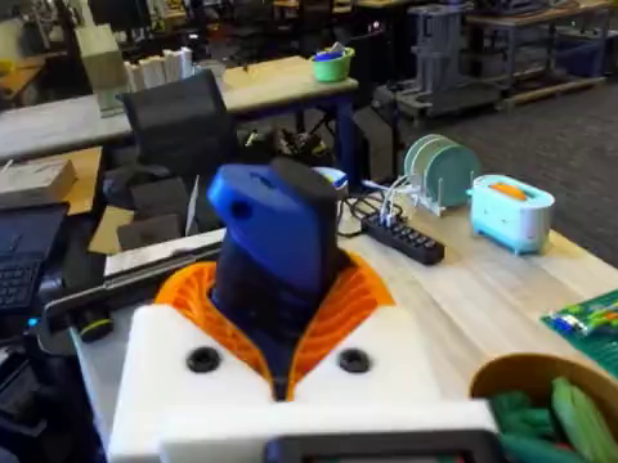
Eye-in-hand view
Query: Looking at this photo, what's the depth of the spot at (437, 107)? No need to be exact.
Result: 12ft
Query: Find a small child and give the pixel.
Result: I can't tell, because I don't see any small child.
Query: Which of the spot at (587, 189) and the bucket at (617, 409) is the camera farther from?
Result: The spot at (587, 189)
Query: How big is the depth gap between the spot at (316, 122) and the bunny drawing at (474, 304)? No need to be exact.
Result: I can't tell, because I don't see any bunny drawing.
